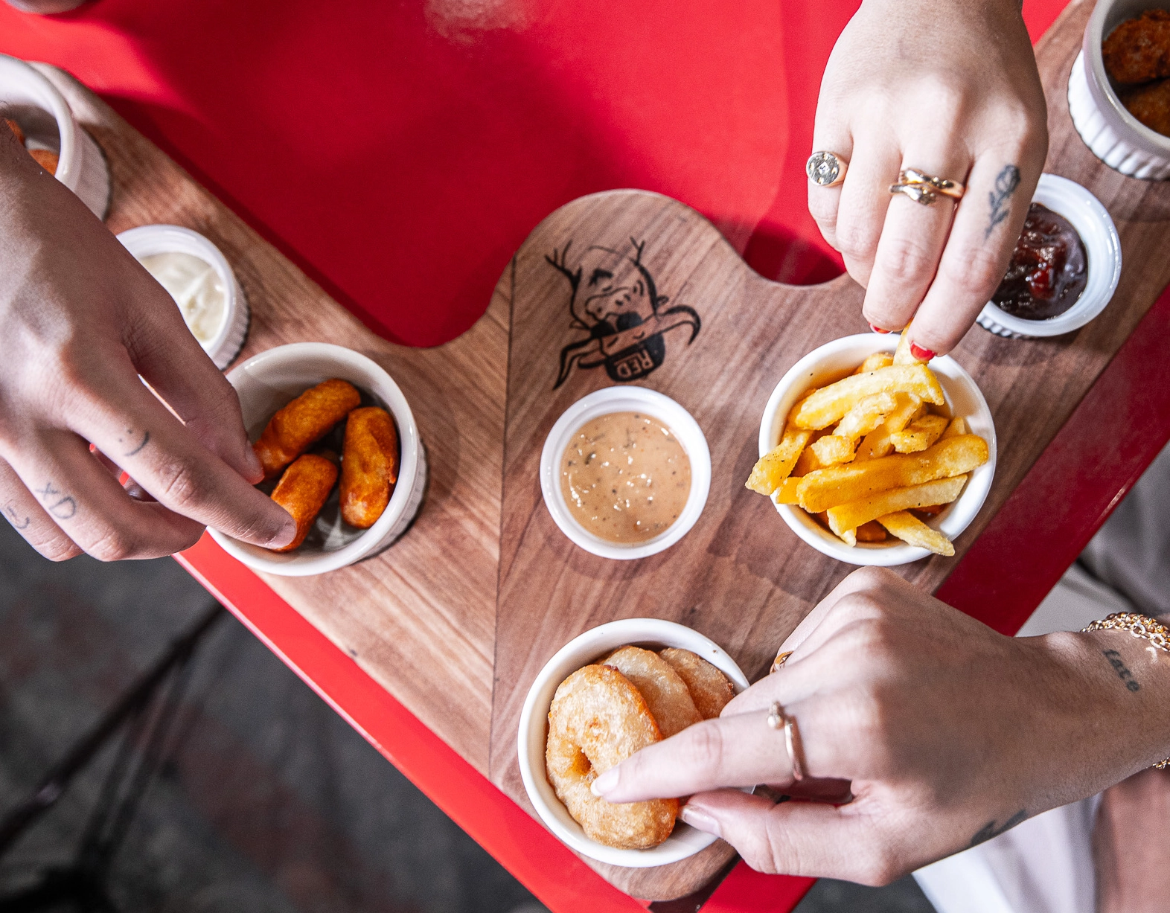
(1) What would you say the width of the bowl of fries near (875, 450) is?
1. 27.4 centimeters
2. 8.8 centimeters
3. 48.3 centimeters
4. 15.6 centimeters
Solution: 2. 8.8 centimeters
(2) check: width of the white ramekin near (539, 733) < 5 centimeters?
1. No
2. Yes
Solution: 1. No
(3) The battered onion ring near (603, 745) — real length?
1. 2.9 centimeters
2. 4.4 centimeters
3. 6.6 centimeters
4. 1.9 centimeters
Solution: 3. 6.6 centimeters
